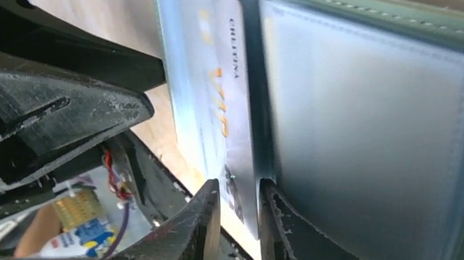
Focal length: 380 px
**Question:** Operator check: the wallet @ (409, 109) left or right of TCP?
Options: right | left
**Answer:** right

